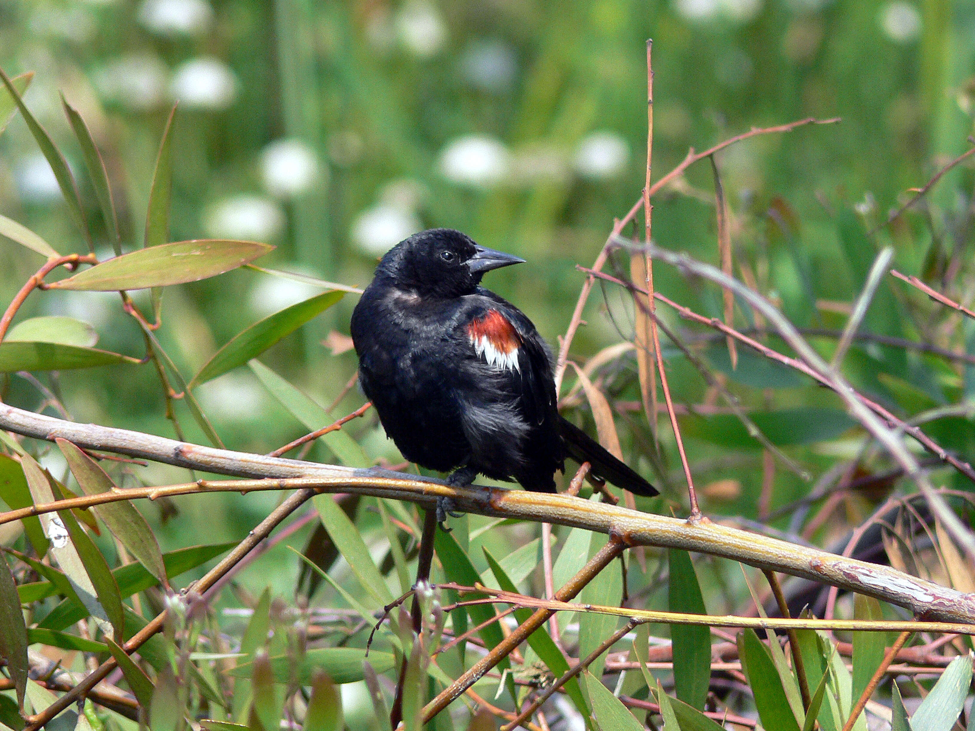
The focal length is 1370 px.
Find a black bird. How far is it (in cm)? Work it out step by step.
Position in the image: (465, 371)
Edges: (380, 263), (638, 494)
Size in pixels = √((638 - 380)² + (494 - 263)²) = 346 px
True size ≈ 17.3 cm
Distance = focal length × true size / size in pixels = 1370 × 17.3 / 346 = 68.5 cm
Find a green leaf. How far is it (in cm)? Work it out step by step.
Position in the image: (166, 264)
Edges: (49, 285), (273, 247)
Size in pixels = √((273 - 49)² + (285 - 247)²) = 227 px
True size ≈ 9.5 cm
Distance = focal length × true size / size in pixels = 1370 × 9.5 / 227 = 57.3 cm
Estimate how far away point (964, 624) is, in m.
0.494
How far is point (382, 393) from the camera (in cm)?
68.5
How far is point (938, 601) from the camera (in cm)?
49.0
